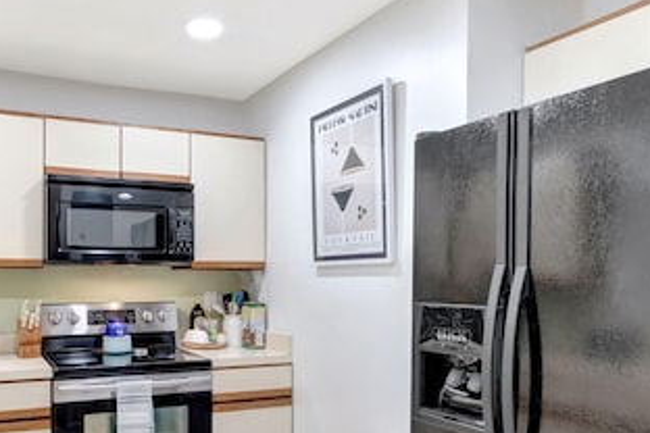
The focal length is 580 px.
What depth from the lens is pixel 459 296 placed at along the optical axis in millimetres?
1830

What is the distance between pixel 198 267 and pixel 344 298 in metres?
0.96

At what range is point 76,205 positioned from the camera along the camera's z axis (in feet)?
8.89

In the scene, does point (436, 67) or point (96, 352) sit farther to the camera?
point (96, 352)

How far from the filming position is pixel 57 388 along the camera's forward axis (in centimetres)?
235

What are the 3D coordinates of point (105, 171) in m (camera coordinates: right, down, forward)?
(-1.14, -0.23, 2.89)

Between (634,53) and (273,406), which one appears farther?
(273,406)

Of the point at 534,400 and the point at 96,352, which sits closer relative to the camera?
the point at 534,400

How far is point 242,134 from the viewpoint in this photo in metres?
3.66

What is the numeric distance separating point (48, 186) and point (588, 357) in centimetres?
232

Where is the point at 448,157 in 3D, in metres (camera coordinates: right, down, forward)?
(0.36, -0.17, 1.92)

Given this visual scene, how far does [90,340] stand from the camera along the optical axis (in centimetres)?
291

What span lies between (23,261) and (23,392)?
672 millimetres

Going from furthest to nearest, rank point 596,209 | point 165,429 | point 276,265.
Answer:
point 276,265, point 165,429, point 596,209

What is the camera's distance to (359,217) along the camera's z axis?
2.53 meters

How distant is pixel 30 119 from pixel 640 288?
2586 mm

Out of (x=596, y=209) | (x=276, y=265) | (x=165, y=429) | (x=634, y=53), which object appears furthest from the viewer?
(x=276, y=265)

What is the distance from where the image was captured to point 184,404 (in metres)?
2.64

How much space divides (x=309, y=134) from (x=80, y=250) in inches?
50.2

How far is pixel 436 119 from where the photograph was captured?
2247 millimetres

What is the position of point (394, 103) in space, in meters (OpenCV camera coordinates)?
(0.25, -0.44, 2.44)

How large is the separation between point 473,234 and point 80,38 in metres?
1.95

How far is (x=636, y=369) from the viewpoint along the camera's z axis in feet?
4.56
